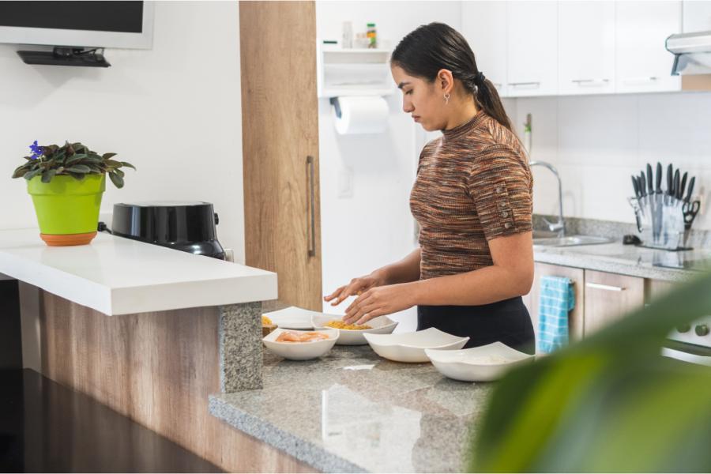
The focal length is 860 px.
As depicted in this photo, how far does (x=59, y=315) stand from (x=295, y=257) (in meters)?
1.82

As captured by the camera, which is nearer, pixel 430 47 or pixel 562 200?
pixel 430 47

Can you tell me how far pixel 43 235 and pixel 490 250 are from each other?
1.06 metres

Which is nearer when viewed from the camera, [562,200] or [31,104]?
[31,104]

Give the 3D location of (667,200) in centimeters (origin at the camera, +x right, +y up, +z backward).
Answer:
(138, 16, -380)

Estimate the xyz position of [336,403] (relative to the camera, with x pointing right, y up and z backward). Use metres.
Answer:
(-0.03, -0.29, -1.51)

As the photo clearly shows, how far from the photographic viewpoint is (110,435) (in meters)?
1.83

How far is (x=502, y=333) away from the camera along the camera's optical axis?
2156 millimetres

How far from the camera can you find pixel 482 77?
7.14 ft

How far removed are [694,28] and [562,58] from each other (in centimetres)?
72

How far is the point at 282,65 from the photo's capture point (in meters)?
3.99

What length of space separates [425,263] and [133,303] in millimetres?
966

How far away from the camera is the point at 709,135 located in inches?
146

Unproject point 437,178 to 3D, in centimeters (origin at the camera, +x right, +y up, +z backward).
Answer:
(20, 14, -212)

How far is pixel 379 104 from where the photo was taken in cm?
433

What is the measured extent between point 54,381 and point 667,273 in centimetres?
219

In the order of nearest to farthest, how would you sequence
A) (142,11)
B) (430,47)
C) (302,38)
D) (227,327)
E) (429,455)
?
(429,455), (227,327), (430,47), (142,11), (302,38)

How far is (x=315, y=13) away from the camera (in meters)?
4.23

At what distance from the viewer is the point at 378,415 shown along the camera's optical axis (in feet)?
4.70

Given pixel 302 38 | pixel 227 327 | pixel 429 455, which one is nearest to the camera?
pixel 429 455

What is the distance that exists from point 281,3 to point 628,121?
173 centimetres

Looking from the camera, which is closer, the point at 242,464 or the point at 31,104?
the point at 242,464

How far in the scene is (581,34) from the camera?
390cm
